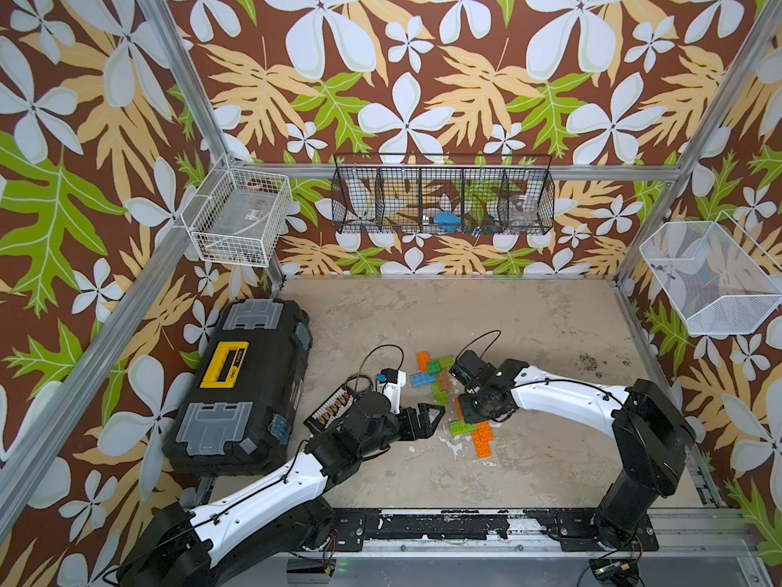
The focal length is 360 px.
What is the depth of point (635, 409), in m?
0.51
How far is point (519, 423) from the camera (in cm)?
91.7
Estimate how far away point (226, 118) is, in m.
0.86
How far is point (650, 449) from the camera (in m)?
0.45
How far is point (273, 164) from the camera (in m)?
0.95
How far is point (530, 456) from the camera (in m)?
0.86
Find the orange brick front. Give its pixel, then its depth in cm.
(423, 358), 101.1 cm
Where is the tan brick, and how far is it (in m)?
(444, 385), 0.955 m
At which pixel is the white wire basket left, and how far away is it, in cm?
(235, 217), 86.7 cm
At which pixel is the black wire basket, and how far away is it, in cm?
(493, 194), 99.3 cm
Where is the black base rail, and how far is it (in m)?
(572, 530), 0.758 m
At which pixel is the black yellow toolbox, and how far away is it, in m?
(249, 381), 0.793 m
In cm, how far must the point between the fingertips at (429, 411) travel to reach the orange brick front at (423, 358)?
23.3
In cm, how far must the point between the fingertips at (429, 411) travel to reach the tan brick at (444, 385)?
16.3
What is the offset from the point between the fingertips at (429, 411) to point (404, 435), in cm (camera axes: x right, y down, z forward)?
-4.9, 2.3, -8.6
